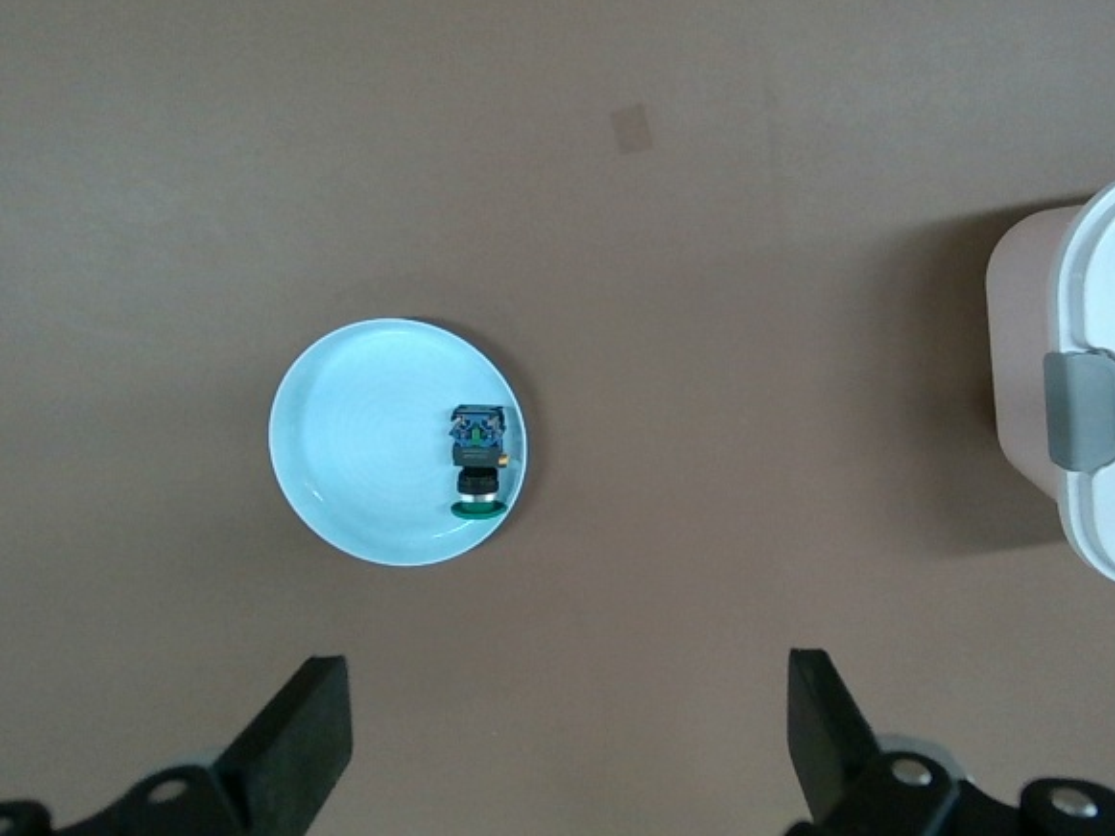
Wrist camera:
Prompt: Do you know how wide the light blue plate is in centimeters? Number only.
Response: 18.6

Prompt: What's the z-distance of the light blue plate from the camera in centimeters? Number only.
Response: 54.6

